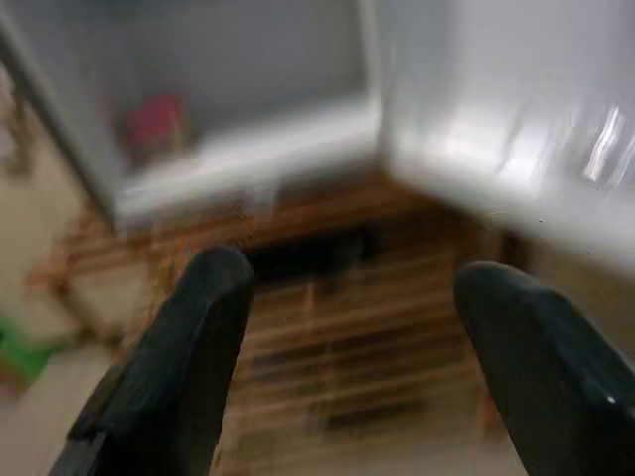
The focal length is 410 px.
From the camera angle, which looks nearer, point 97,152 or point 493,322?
point 493,322

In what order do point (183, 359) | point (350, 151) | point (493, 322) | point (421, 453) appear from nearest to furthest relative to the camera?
point (183, 359)
point (493, 322)
point (350, 151)
point (421, 453)

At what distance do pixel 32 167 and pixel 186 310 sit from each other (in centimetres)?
97.6

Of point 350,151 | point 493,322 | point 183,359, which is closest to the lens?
point 183,359

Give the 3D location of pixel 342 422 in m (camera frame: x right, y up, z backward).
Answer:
(0.050, -0.389, -0.850)

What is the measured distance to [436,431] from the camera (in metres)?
0.855

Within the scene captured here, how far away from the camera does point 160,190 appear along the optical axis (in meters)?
0.481

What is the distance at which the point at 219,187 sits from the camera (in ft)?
1.572

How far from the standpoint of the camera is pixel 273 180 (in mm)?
473

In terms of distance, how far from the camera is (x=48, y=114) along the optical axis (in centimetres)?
42.0

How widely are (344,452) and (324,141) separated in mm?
701

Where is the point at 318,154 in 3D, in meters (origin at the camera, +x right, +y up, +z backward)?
(0.000, 0.093, -0.450)

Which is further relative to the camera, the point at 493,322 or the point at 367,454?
the point at 367,454

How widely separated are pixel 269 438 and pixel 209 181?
61.3cm

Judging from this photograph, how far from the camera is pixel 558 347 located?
66mm

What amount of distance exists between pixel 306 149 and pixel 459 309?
374mm

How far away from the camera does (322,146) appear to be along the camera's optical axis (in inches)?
17.74

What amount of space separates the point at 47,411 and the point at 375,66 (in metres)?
1.029

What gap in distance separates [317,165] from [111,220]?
0.262m

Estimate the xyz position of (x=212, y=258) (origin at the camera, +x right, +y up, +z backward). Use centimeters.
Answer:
(-2.4, -0.4, -9.0)

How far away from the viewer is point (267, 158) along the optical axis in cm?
46.8

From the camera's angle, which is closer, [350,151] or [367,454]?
[350,151]

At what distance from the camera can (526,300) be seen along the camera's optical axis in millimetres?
74
